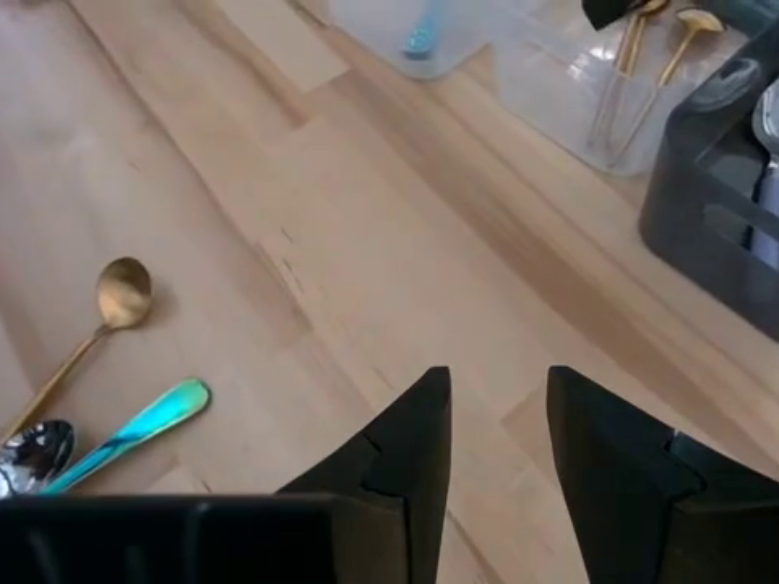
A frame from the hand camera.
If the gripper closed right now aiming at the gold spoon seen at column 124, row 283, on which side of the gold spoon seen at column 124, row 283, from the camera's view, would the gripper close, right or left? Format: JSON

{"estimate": "right"}

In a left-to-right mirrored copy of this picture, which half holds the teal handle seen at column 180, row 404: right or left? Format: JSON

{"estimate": "right"}

